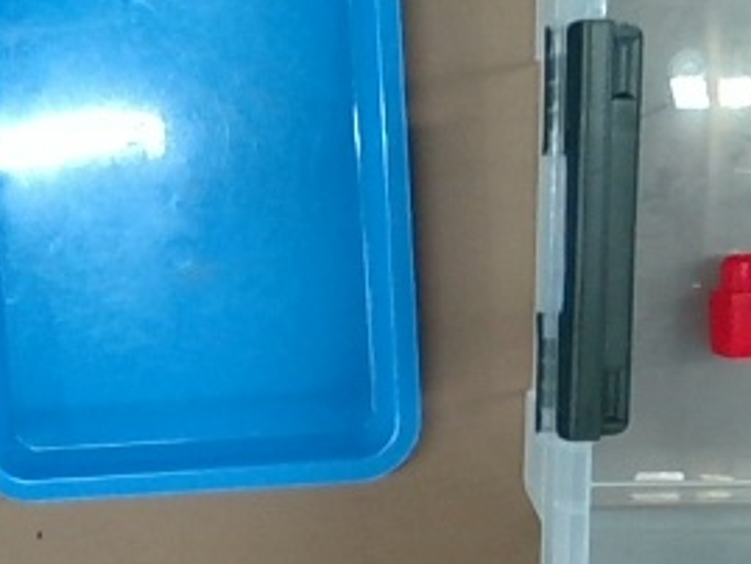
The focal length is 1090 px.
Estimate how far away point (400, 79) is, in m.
0.60
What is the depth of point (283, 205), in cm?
63.0
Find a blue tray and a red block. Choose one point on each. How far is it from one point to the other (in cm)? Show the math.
Blue tray: at (174, 185), depth ≈ 63.0 cm
Red block: at (744, 308), depth ≈ 59.9 cm
Gap in the image plane ≈ 32.7 cm
Depth gap = 63.0 - 59.9 = 3.1 cm
Distance = sqrt(gap in the image plane^2 + depth gap^2) = sqrt(32.7^2 + 3.1^2) = 32.8 cm
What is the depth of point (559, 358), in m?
0.48
